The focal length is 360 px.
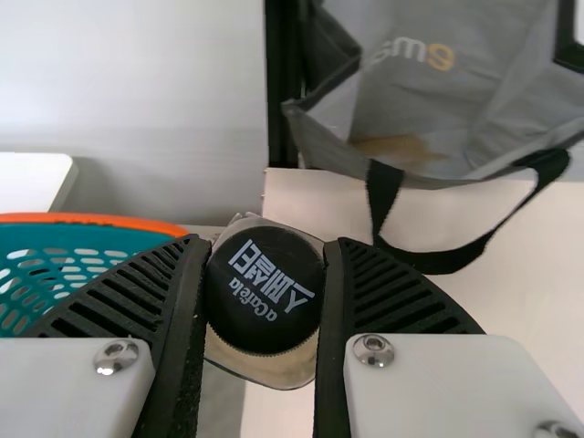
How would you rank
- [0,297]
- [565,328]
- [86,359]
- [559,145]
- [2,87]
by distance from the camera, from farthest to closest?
[2,87] > [0,297] > [565,328] > [559,145] > [86,359]

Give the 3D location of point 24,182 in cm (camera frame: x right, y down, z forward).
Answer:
(-46.5, -5.3, 61.1)

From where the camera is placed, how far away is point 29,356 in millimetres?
65

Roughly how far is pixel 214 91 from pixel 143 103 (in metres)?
0.132

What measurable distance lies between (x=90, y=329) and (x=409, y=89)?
562 millimetres

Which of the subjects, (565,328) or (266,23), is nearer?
(266,23)

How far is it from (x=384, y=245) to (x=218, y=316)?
253mm

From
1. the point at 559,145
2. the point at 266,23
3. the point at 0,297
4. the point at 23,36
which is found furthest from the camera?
the point at 23,36

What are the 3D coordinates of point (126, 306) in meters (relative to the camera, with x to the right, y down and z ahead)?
(-0.040, 0.022, 0.086)

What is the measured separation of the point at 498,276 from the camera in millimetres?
394

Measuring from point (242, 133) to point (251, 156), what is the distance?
60 millimetres

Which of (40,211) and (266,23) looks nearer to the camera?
(266,23)

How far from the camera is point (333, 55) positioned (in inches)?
11.46

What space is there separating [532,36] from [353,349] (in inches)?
14.85

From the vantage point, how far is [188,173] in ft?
2.485

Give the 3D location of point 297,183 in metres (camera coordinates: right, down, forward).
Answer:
(0.008, -0.038, 0.464)

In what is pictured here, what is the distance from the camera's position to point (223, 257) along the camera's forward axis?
0.108 metres

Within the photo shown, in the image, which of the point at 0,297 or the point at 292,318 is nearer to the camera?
the point at 292,318

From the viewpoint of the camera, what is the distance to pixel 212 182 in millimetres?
778

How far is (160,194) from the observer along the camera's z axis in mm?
812

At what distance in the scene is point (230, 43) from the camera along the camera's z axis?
53.4 cm

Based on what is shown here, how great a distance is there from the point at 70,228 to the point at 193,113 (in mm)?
332

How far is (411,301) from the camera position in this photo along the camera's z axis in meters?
0.090
